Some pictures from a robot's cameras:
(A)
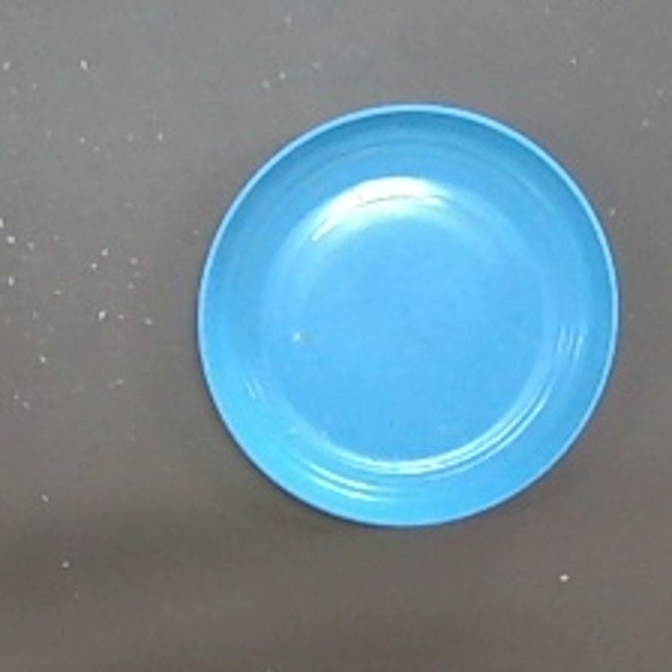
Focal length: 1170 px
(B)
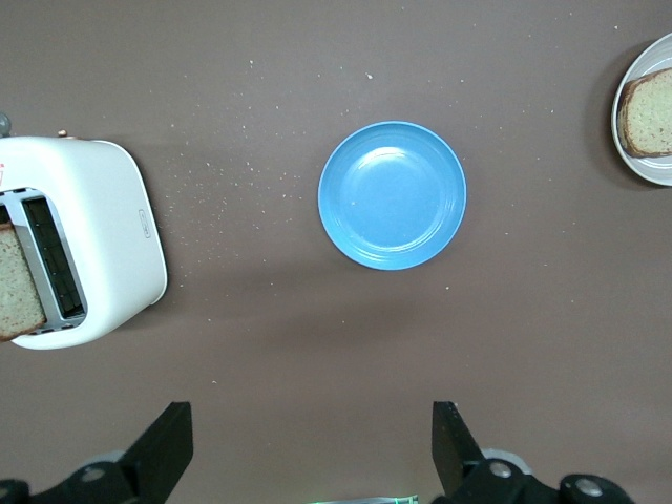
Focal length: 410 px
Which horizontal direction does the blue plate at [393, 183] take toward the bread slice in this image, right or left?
right
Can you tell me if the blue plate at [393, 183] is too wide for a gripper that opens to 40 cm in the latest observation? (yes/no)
no
